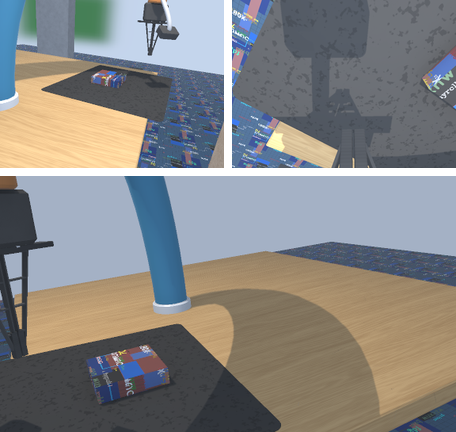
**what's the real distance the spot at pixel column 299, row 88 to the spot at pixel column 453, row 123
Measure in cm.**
21 centimeters

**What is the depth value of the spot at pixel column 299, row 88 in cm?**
22 centimeters

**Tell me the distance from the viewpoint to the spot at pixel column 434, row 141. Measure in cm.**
25 centimeters

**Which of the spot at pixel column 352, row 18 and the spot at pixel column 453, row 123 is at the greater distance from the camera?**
the spot at pixel column 453, row 123

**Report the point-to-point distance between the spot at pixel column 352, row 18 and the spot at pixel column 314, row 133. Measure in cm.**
17 centimeters

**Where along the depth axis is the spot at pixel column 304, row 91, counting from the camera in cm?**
22 centimeters

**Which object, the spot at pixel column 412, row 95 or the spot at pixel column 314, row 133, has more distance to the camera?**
the spot at pixel column 314, row 133

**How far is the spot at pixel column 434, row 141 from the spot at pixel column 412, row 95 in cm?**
10 centimeters

